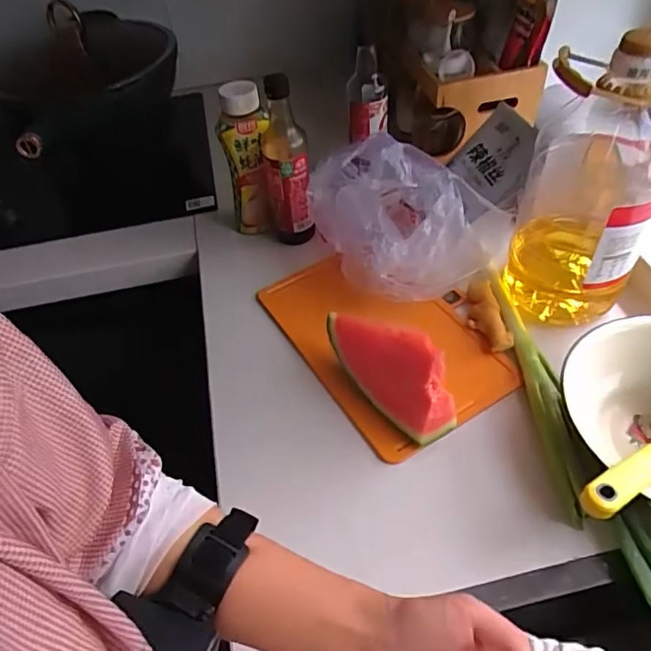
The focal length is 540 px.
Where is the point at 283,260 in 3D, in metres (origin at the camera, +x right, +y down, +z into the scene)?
(-0.063, -0.097, 0.808)

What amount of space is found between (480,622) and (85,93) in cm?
105.2

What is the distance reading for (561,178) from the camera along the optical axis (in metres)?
0.680

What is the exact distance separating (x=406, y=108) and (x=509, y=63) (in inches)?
8.17

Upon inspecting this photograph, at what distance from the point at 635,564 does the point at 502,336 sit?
27.6cm

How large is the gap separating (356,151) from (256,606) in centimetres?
56.7

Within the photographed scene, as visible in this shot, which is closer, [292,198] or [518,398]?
[518,398]

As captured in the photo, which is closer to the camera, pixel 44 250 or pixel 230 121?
pixel 230 121

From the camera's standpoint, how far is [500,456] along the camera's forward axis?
0.573 meters

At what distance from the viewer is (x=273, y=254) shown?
827 millimetres

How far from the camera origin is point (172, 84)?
41.62 inches

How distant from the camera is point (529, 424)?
60.2cm

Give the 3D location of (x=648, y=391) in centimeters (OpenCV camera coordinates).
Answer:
(36.5, 7.5, 61.2)

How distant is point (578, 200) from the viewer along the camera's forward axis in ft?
2.316

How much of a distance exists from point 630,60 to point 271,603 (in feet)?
1.791

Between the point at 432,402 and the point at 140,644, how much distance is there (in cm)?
36.6

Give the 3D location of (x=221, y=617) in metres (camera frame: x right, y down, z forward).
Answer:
(-0.064, 0.182, 0.337)

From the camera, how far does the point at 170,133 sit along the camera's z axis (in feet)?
3.522

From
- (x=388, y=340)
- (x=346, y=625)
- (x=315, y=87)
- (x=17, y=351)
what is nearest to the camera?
(x=17, y=351)

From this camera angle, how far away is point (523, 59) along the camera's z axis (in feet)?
2.771

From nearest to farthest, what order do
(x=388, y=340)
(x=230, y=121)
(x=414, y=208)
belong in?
(x=388, y=340), (x=230, y=121), (x=414, y=208)

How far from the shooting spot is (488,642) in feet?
1.057

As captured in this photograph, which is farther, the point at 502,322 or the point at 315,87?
the point at 315,87
